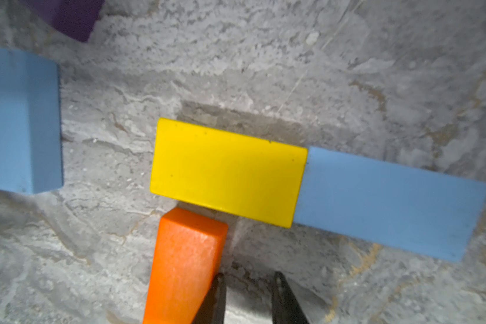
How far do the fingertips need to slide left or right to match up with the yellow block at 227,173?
Compared with the fingertips, the yellow block at 227,173 sits off to the side by 10 mm to the left.
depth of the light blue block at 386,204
The camera sees the light blue block at 386,204 at a depth of 68 mm.
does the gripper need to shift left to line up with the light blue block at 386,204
Nope.
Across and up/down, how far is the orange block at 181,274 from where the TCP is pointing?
To point right at the orange block at 181,274, I need to shift 31 mm to the left and 14 mm up.
